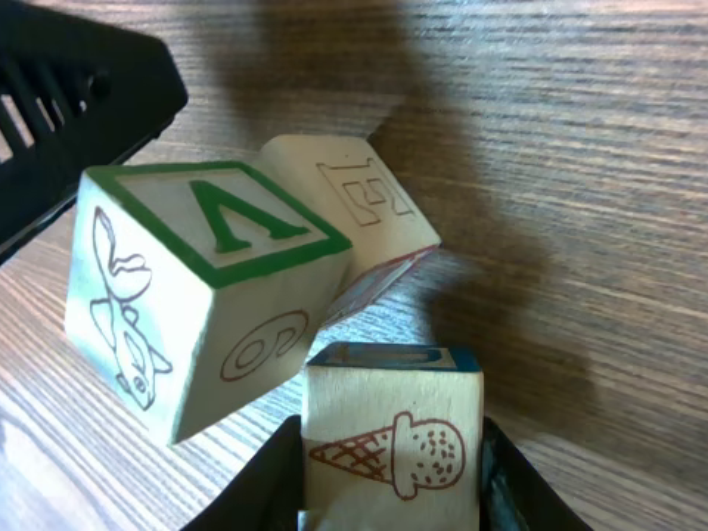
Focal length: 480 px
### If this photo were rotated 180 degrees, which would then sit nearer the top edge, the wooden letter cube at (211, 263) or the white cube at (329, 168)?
the wooden letter cube

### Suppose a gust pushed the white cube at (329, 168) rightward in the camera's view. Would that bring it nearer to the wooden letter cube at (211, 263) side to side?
no

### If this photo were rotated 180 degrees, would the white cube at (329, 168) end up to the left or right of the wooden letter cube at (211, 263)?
left

